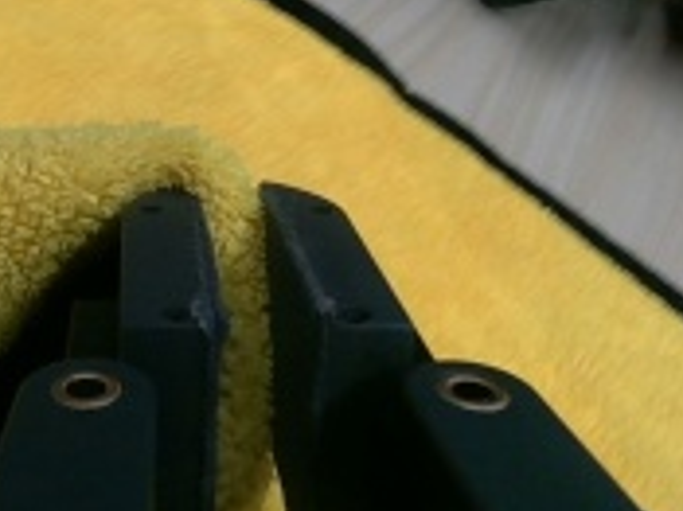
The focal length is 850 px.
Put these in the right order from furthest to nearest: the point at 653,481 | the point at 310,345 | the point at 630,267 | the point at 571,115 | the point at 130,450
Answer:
the point at 571,115
the point at 630,267
the point at 653,481
the point at 310,345
the point at 130,450

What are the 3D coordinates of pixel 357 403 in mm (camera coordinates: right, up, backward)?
(1, -13, -81)

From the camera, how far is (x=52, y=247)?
11.1cm

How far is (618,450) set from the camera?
233 millimetres

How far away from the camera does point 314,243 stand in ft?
0.310

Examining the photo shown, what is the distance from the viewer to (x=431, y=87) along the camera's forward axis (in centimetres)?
29.0

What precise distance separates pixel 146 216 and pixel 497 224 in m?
0.179

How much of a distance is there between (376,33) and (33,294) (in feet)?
0.683

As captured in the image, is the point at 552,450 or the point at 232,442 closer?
the point at 552,450

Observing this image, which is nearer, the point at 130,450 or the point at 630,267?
the point at 130,450

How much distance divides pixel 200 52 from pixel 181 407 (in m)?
0.188

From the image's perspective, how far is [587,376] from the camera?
0.244 meters

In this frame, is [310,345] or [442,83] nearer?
[310,345]

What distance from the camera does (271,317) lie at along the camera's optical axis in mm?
100

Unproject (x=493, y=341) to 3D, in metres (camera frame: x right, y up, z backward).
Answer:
(0.038, -0.022, -0.236)

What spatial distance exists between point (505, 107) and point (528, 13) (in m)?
0.064

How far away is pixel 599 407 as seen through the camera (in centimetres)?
23.9

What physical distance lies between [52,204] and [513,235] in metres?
0.178

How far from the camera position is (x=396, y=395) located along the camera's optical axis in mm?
76

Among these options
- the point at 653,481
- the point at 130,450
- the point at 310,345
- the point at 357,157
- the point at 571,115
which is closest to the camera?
the point at 130,450

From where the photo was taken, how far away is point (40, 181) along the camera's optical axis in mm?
109

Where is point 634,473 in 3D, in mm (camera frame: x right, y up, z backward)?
(69, -53, -231)
